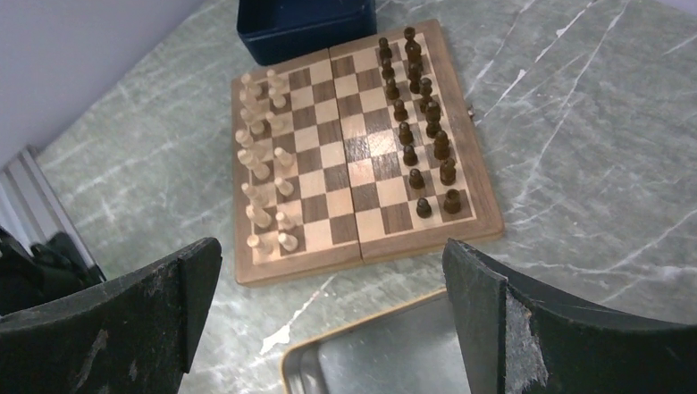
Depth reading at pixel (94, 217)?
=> 54.0 cm.
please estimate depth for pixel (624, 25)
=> 45.1 cm.
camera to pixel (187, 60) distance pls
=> 61.1 cm.
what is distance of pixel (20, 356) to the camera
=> 5.9 cm.
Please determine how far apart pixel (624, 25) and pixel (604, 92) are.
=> 9.6 cm.
